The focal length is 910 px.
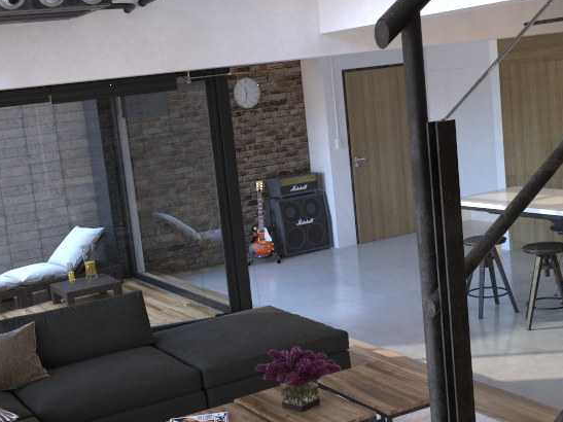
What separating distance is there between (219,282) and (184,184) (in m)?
0.86

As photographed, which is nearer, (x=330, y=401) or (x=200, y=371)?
(x=330, y=401)

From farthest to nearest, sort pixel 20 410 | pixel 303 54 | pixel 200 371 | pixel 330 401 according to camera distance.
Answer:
pixel 303 54 → pixel 200 371 → pixel 20 410 → pixel 330 401

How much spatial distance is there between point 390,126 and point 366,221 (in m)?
1.22

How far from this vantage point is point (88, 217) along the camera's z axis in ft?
23.6

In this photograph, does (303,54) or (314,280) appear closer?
(303,54)

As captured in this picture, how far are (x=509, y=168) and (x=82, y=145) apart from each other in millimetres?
6248

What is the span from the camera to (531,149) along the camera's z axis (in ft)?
3.87

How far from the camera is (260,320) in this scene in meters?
5.94

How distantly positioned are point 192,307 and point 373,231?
4353 mm

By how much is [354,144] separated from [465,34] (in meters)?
3.43

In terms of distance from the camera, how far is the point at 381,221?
11.4m

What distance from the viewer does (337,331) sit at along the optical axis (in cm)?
564

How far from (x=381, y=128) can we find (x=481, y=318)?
33.7 feet

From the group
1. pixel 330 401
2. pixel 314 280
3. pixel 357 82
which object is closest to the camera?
pixel 330 401

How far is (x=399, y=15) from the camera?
1.10 meters

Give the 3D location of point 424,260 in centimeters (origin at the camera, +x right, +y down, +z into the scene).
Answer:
(18, 6, 116)

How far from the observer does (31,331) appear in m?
5.31

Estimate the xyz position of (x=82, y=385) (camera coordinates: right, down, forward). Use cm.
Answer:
(-110, 96, 497)

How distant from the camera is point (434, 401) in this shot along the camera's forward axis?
1.19 meters

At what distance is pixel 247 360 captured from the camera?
5.31 metres

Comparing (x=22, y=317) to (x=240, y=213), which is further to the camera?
(x=240, y=213)

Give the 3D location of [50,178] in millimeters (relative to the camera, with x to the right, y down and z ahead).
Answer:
(-1806, -254, 7085)
